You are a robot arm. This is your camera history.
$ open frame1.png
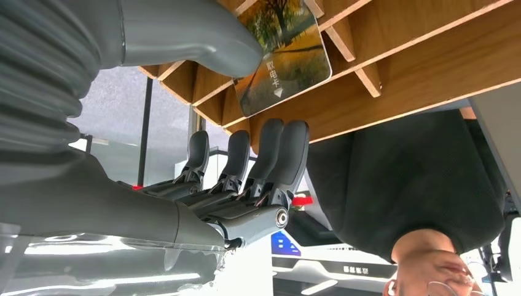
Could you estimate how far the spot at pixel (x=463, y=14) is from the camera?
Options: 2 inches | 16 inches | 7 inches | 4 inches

4 inches

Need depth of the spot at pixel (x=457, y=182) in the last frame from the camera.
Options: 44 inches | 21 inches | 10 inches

21 inches

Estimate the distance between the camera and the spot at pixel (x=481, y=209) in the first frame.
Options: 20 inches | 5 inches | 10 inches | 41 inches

20 inches

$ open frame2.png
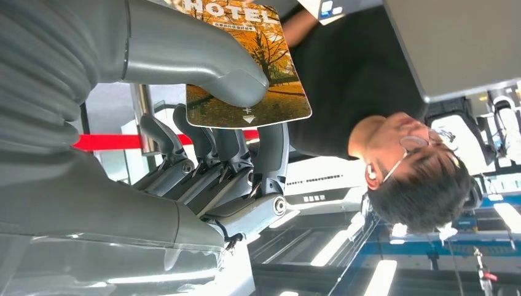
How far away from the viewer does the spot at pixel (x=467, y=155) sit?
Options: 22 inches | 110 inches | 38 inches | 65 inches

65 inches

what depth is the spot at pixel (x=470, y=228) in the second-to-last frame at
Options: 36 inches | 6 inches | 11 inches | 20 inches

20 inches

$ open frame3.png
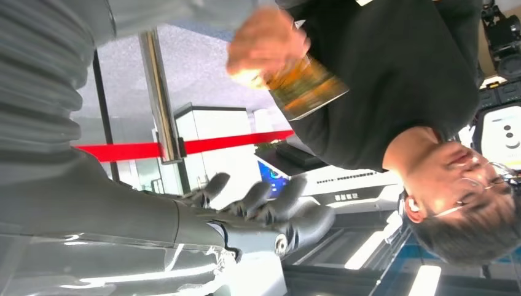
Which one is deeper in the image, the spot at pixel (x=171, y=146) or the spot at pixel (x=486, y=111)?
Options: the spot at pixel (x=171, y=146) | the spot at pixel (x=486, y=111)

the spot at pixel (x=486, y=111)

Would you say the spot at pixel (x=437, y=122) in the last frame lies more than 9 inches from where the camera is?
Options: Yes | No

Yes

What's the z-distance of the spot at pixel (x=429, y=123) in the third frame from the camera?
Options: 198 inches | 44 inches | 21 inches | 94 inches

21 inches

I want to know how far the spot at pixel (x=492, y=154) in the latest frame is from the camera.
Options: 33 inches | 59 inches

59 inches

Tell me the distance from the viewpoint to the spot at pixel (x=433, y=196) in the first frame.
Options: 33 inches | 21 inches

21 inches

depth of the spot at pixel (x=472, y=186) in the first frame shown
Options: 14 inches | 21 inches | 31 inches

21 inches

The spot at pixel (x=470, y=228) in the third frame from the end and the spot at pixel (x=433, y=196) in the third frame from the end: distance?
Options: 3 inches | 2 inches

3 inches

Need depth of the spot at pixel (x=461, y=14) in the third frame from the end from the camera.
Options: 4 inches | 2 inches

4 inches

